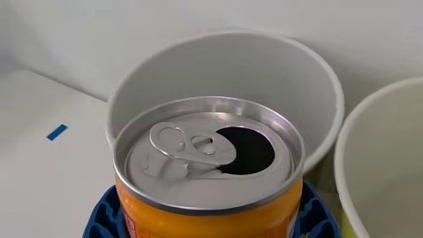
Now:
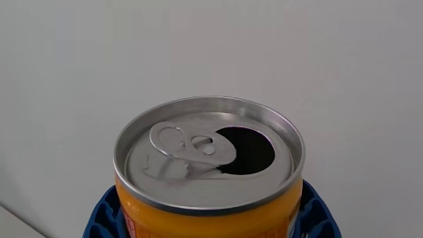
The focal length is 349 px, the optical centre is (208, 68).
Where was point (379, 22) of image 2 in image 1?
out of view
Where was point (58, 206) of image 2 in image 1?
[86, 55]
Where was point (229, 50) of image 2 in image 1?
out of view
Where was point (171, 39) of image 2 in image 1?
out of view
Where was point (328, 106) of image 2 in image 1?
out of view
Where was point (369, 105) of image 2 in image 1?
out of view
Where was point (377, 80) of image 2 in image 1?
out of view
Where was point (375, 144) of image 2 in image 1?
out of view
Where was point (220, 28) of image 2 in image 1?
out of view
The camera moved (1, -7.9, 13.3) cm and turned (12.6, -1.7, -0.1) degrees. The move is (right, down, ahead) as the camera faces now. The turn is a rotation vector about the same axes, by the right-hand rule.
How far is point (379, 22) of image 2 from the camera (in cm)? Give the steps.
Same point in image 1: out of view, so can't triangulate
Estimated depth ≈ 15.2 cm
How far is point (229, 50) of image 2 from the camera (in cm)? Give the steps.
Same point in image 1: out of view, so can't triangulate
Estimated depth ≈ 20.2 cm
